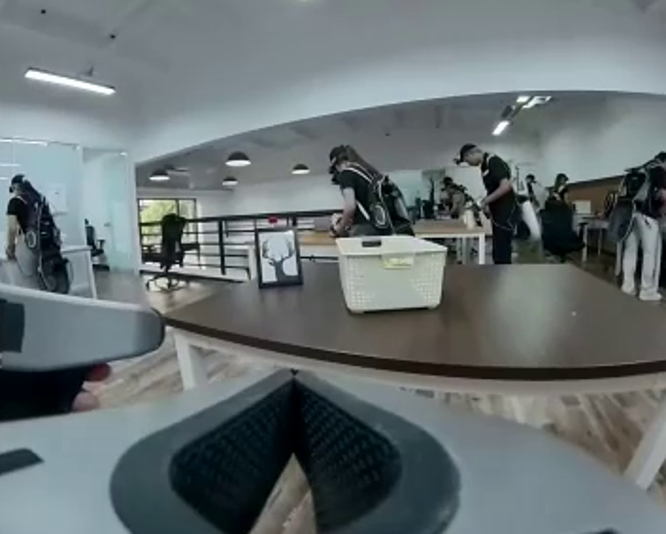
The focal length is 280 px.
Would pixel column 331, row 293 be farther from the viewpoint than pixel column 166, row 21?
no
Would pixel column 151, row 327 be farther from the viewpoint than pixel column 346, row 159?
no
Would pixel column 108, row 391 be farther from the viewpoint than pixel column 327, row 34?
no
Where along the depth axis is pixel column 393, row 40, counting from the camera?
2.65 m
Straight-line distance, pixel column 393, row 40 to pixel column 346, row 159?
1.90 m
